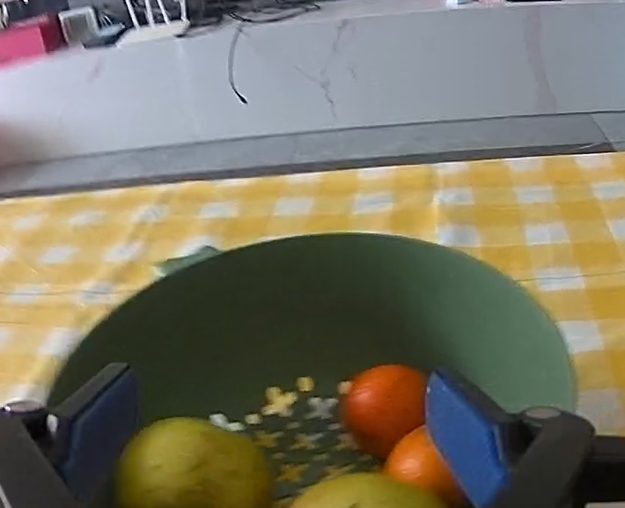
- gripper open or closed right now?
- Open.
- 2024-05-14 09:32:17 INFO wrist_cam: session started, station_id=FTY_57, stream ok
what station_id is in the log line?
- FTY_57
- depth from camera for the point at (540, 22)
Report lengths in cm. Use a full sentence.
- The distance from the camera to the point at (540, 22) is 153.5 cm.
- I'd like the distance from the camera to the green pear at (191, 479). Report lengths in cm. Use a full sentence.
- The green pear at (191, 479) appears at a camera distance of 22.3 cm.
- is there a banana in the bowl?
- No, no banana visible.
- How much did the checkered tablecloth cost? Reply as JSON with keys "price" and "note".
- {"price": null, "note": "can't tell the price from a photo"}
